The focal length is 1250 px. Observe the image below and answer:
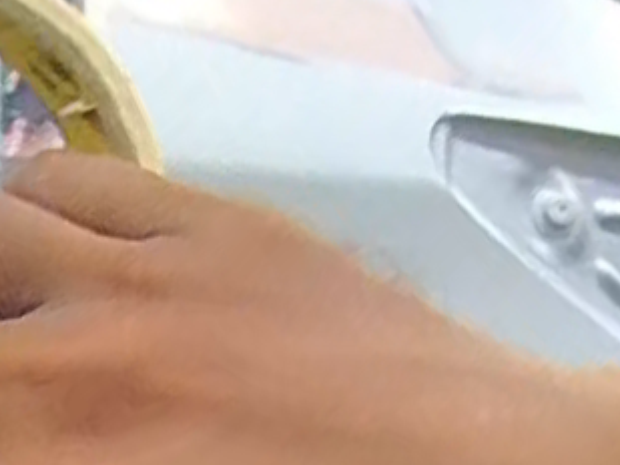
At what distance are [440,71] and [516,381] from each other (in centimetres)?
26.4

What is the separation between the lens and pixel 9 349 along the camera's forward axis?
0.627ft

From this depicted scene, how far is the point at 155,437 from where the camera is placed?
0.178 meters

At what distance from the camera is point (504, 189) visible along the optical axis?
1.537 feet

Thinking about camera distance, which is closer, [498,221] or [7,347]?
[7,347]

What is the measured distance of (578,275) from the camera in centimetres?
49.9

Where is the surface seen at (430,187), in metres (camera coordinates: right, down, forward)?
(0.042, -0.016, 0.440)

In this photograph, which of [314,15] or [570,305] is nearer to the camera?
[314,15]

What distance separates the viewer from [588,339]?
47.3 cm

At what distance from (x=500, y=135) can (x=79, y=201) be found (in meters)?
0.281

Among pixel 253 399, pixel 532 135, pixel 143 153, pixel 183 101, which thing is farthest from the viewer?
pixel 532 135

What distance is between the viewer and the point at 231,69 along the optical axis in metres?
0.398

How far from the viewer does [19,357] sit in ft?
0.622

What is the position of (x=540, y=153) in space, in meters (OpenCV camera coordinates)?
(0.088, -0.030, 0.487)

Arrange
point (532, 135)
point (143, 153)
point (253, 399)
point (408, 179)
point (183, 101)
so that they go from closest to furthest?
point (253, 399)
point (143, 153)
point (183, 101)
point (408, 179)
point (532, 135)

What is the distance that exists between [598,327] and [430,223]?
8.1 centimetres

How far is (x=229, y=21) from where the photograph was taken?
1.309 feet

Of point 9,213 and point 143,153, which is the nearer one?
point 9,213

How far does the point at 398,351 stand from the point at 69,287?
0.054 metres

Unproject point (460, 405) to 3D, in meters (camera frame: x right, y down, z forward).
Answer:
(0.023, 0.027, 0.194)

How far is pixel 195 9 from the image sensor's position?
393 millimetres

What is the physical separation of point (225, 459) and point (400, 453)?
2.6 centimetres

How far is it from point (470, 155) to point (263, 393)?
0.276m
